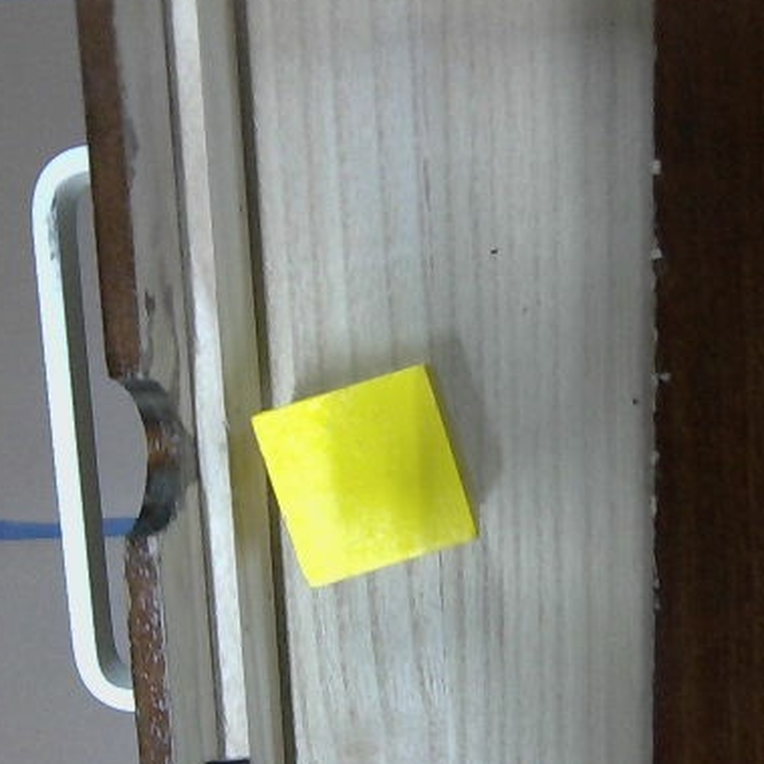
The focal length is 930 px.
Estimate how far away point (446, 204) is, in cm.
29.1
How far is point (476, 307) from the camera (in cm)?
29.4
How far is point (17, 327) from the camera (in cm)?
42.3
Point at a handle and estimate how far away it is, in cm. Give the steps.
Location: (63, 180)
Opposite edges: (57, 155), (102, 700)
Size in the image = √((102 − 57)² + (700 − 155)²) = 547 px
True size ≈ 15.9 cm
Distance from the camera = focal length × true size / size in the image = 930 × 15.9 / 547 = 27.0 cm
